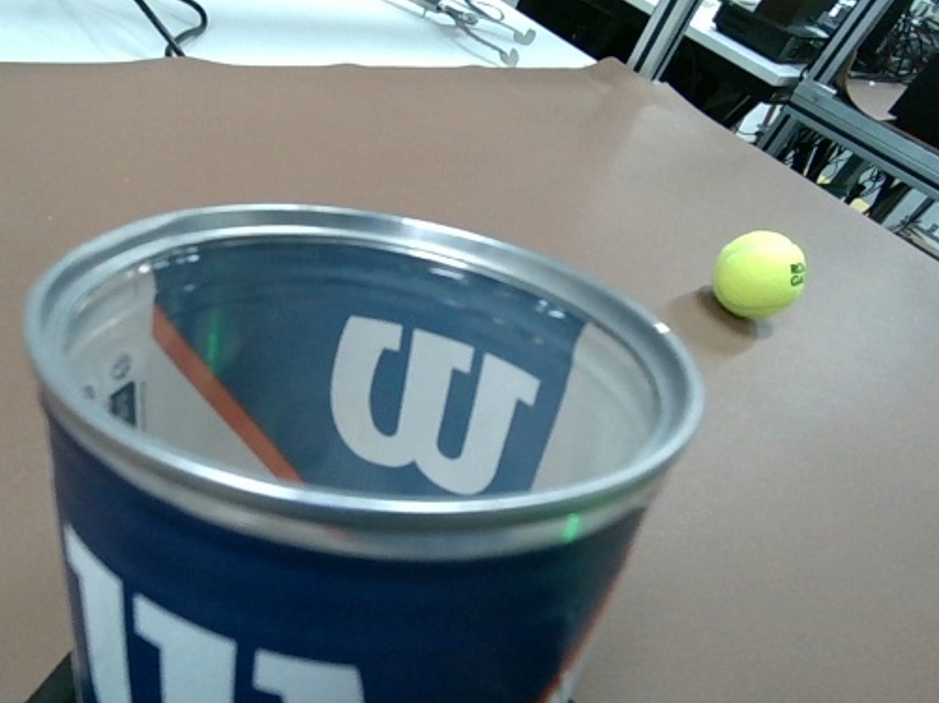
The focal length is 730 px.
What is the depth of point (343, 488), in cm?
15.7
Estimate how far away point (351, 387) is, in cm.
15.0
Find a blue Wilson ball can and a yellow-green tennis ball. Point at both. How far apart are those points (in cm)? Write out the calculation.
Blue Wilson ball can: pixel (366, 447), depth: about 15.4 cm
Yellow-green tennis ball: pixel (761, 265), depth: about 55.6 cm
Gap in the image plane: about 33.0 cm
Depth gap = 55.6 - 15.4 = 40.2 cm
Straight-line distance = sqrt(gap in the image plane^2 + depth gap^2) = sqrt(33.0^2 + 40.2^2) = 52.0 cm
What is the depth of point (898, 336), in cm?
64.9
